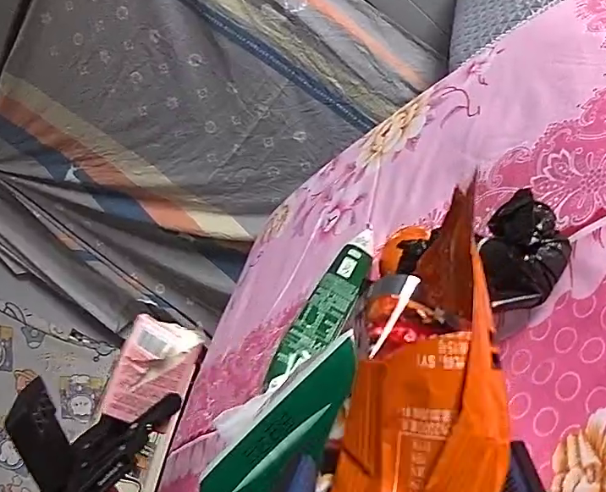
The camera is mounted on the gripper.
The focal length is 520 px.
- Verify: the spot at [144, 121] has smaller depth from the camera than the spot at [199, 239]. Reply YES or NO.
- YES
- How far into the scene is the spot at [75, 43], counting from the camera?
- 1.64 m
- The spot at [287, 231] — depth?
- 0.77 m
- What depth does the camera see the spot at [455, 411] at?
- 0.09 m
- What's nearer the camera in this picture, the spot at [283, 170] or the spot at [150, 469]?
- The spot at [283, 170]
